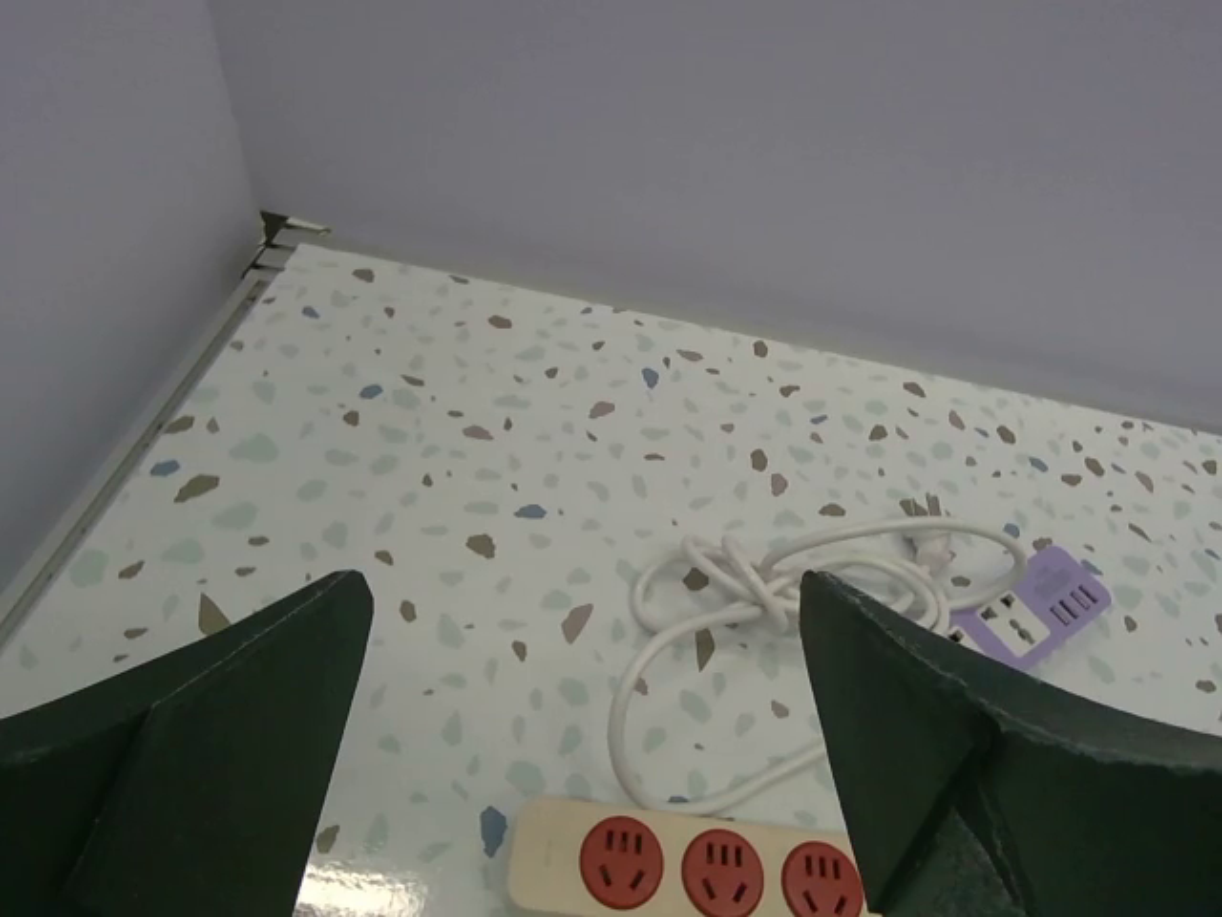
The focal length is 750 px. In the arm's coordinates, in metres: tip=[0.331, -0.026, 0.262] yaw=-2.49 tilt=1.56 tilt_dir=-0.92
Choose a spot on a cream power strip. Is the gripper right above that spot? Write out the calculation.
Cream power strip: pixel (583, 858)
Going straight down, the gripper lands at: (523, 863)
Error right in the picture ≈ 0.025 m
Error up in the picture ≈ 0.002 m
Picture right, in the arm's axes = (cos(yaw), sin(yaw)) = (cos(-2.49), sin(-2.49)) = (-0.795, -0.606)
Picture up, in the arm's axes = (-sin(yaw), cos(yaw)) = (0.606, -0.795)
Move = error right × picture right + error up × picture up = 0.025 × (-0.795, -0.606) + 0.002 × (0.606, -0.795) = (-0.019, -0.017) m
New position = tip + move = (0.331, -0.026) + (-0.019, -0.017) = (0.312, -0.043) m
Distance to move = √((-0.019)² + (-0.017)²) = 0.025 m
Lined up (within 0.02 m)? 0.025 ≥ 0.02, so no
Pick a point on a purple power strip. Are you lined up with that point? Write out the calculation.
Purple power strip: pixel (1058, 591)
Going straight down, the gripper lands at: (523, 863)
Error right in the picture ≈ 0.313 m
Error up in the picture ≈ 0.158 m
Picture right, in the arm's axes = (cos(yaw), sin(yaw)) = (cos(-2.49), sin(-2.49)) = (-0.795, -0.606)
Picture up, in the arm's axes = (-sin(yaw), cos(yaw)) = (0.606, -0.795)
Move = error right × picture right + error up × picture up = 0.313 × (-0.795, -0.606) + 0.158 × (0.606, -0.795) = (-0.153, -0.315) m
New position = tip + move = (0.331, -0.026) + (-0.153, -0.315) = (0.178, -0.341) m
Distance to move = √((-0.153)² + (-0.315)²) = 0.350 m
Lined up (within 0.02 m)? 0.350 ≥ 0.02, so no
